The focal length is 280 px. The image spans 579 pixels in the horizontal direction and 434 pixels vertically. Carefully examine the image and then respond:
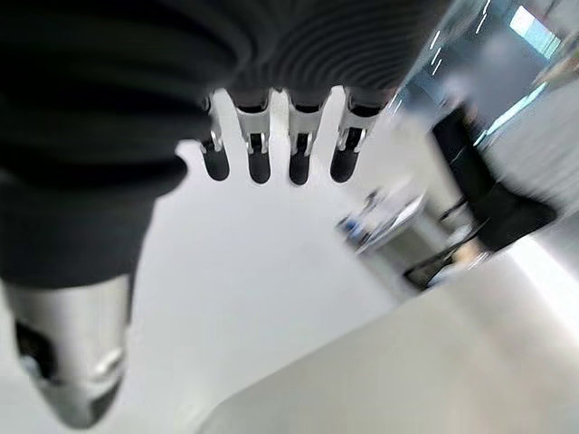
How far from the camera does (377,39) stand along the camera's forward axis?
7.0cm

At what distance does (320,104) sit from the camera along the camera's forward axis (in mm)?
142

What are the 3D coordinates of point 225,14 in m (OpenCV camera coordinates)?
(-0.009, -0.039, 0.052)

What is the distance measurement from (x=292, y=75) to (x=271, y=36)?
0.054 feet

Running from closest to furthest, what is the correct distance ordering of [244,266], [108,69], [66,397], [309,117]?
1. [108,69]
2. [66,397]
3. [309,117]
4. [244,266]

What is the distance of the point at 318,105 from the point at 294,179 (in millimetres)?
69

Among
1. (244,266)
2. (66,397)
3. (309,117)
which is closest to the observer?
(66,397)

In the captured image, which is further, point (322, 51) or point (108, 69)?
point (322, 51)

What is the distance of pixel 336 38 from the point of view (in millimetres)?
69

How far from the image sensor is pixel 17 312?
0.061m

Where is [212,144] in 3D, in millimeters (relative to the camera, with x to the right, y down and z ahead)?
(-36, -49, 163)

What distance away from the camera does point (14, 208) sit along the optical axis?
5.2cm

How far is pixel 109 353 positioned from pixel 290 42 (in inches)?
3.49

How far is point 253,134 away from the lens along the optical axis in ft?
0.532

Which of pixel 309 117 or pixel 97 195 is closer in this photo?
pixel 97 195

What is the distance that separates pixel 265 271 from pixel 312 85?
0.718 metres

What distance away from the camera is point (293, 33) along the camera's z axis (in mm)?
66

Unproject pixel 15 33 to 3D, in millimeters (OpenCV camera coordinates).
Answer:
(-39, -30, 42)

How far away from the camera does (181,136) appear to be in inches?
2.41

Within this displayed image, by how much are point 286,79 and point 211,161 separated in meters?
0.107

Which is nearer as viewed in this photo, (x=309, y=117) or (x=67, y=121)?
(x=67, y=121)

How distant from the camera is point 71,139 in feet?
0.164

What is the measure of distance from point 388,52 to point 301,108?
2.98 inches
